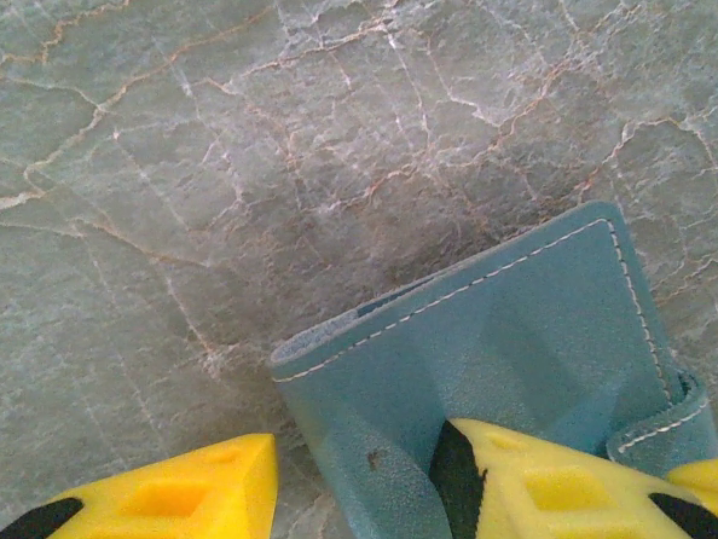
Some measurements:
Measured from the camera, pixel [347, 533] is 4.2 inches away.
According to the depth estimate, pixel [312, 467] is 4.1 inches from the camera.
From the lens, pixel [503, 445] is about 3.1 inches away.
